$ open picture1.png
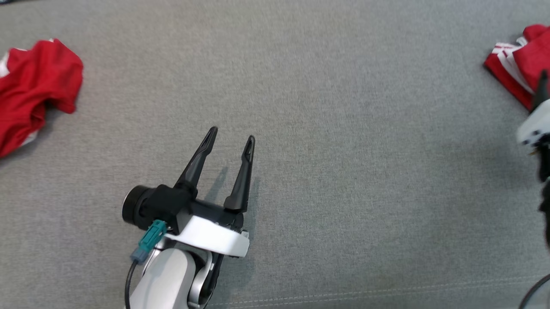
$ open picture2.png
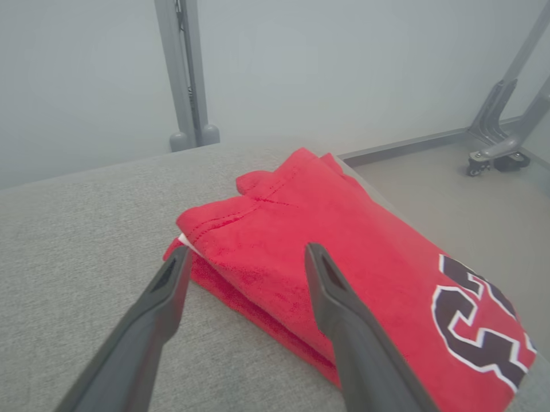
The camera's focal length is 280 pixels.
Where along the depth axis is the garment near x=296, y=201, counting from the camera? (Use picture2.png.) 20.3 centimetres
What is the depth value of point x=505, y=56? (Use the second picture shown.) 79.9 centimetres
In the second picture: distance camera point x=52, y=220 21.7 centimetres
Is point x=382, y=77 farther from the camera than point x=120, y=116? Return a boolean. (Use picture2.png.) True
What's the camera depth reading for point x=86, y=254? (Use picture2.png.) 19.4 centimetres
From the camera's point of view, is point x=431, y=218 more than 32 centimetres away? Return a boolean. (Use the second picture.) True
